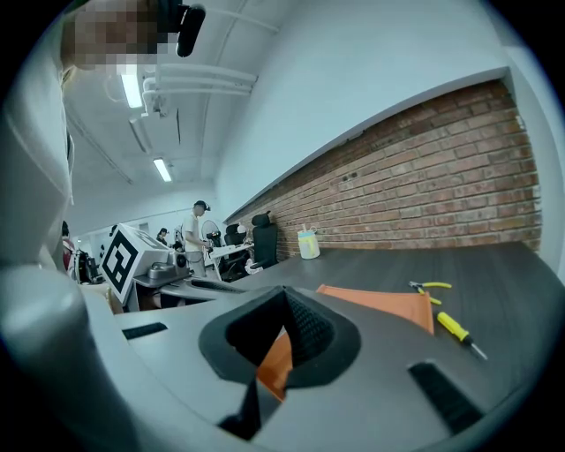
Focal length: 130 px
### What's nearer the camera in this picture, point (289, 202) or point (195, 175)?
Point (289, 202) is closer to the camera.

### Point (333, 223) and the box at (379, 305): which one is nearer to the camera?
It looks like the box at (379, 305) is nearer.

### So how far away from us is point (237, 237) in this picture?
I'd say 219 cm.

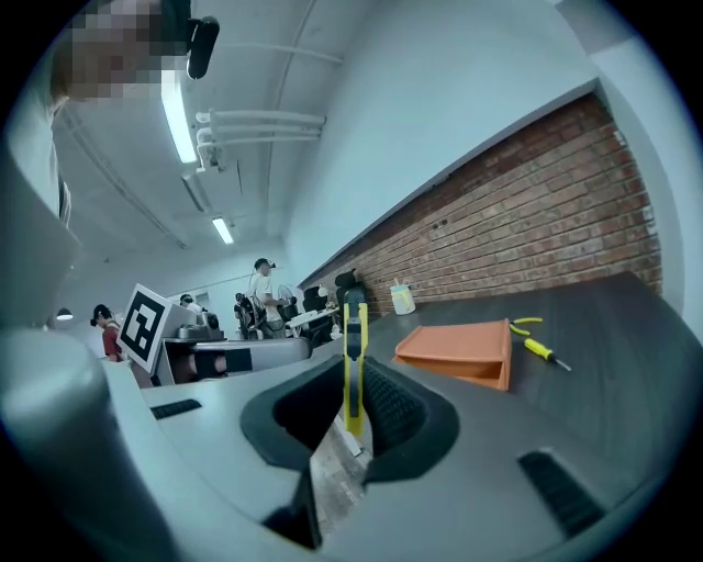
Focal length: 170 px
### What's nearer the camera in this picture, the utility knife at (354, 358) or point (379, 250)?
The utility knife at (354, 358) is closer to the camera.

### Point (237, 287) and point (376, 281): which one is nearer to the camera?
It looks like point (376, 281) is nearer.

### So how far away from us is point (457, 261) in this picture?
I'd say 89 cm.

